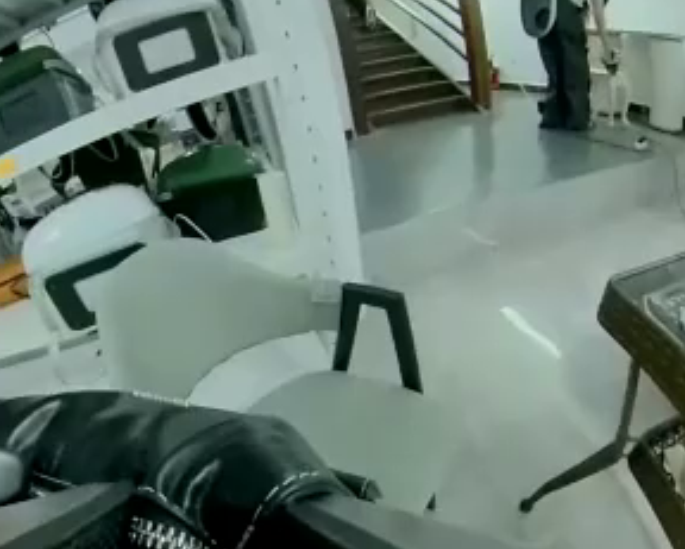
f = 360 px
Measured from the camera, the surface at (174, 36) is 70.2 centimetres away.
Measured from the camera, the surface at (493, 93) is 368.2 centimetres away.
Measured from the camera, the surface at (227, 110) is 114.5 centimetres away.
